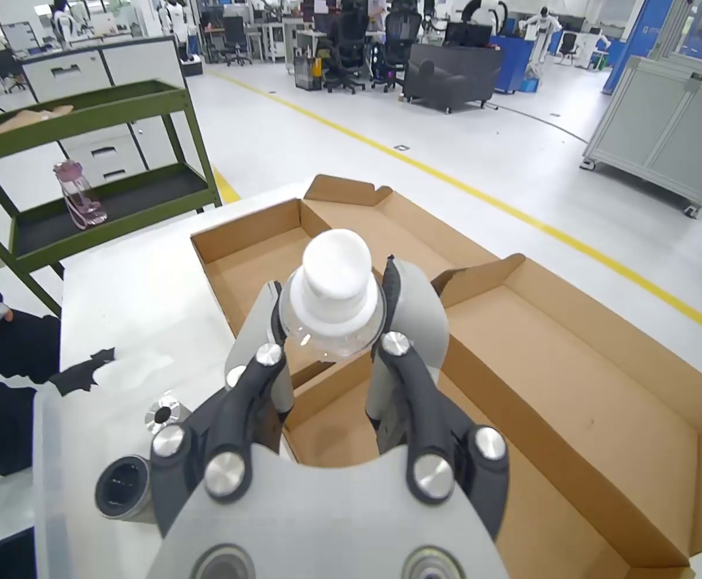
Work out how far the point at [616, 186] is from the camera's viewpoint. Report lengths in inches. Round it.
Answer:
roughly 71 in
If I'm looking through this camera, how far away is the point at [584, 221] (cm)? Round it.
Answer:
roughly 154 cm
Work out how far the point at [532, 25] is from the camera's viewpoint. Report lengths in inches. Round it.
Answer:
roughly 129 in
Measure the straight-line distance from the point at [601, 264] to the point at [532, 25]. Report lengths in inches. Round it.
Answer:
roughly 158 in
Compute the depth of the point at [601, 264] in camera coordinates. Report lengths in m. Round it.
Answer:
roughly 1.30 m
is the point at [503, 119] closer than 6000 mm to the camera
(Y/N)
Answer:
Y
